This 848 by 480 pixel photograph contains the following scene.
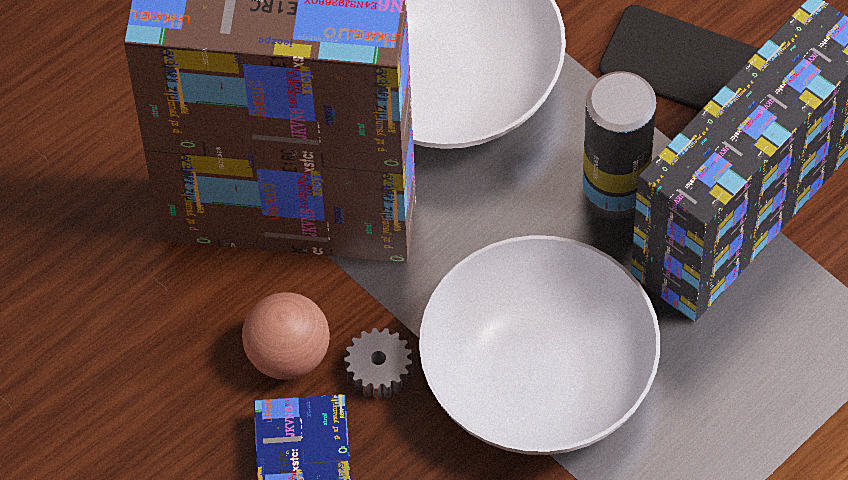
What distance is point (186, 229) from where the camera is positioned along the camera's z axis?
2.652 m

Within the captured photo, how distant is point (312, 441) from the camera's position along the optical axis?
8.399 ft

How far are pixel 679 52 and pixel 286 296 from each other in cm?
39.7

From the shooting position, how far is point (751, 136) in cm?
252.3

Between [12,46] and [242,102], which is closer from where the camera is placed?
[242,102]

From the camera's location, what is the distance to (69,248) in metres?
2.673

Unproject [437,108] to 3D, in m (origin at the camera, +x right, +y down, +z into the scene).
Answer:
(0.011, -0.105, 2.721)

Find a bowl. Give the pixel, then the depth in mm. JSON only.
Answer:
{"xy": [480, 66], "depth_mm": 2738}

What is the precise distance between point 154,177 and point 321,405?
21.5 cm

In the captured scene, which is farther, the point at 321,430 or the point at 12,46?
the point at 12,46

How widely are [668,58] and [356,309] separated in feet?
1.090

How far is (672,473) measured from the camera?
2.572 meters

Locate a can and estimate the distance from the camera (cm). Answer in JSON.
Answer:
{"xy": [617, 138], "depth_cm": 257.2}

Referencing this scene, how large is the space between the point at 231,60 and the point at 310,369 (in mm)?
288

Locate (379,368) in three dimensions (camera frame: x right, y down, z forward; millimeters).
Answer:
(-34, 98, 2594)

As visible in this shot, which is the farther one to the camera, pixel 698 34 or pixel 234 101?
pixel 698 34

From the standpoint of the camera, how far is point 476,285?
261.7cm

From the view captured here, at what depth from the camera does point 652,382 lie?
260.8 centimetres

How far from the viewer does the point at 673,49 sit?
2.738 m
